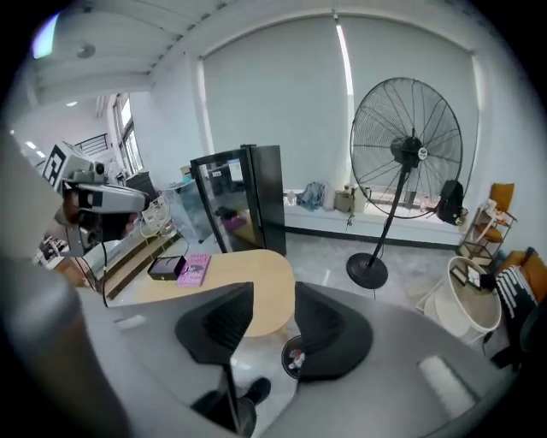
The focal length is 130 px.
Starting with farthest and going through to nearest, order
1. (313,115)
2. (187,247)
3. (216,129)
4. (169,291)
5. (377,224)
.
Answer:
(187,247) → (216,129) → (377,224) → (313,115) → (169,291)

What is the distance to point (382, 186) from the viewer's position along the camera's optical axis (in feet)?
3.741

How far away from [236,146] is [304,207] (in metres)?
1.162

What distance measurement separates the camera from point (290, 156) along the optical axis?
4.512 ft

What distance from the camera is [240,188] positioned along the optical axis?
2.156 ft

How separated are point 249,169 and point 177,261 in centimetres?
70.5

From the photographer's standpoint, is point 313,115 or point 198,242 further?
point 198,242

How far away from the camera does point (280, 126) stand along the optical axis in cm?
121.8

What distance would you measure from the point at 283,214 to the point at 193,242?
1.446 meters

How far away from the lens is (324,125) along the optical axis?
1.075 metres

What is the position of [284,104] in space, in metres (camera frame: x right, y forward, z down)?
(0.110, 1.077, -1.196)

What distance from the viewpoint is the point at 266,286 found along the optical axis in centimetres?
60.4

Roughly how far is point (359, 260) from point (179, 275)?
148.5cm

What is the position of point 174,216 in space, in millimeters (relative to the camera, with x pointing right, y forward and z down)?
(-1396, 1569, -58)

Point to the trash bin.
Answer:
[292,355]

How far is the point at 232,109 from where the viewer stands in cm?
124.1

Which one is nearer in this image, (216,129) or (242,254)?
(242,254)

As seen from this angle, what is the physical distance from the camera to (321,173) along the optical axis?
135.6cm
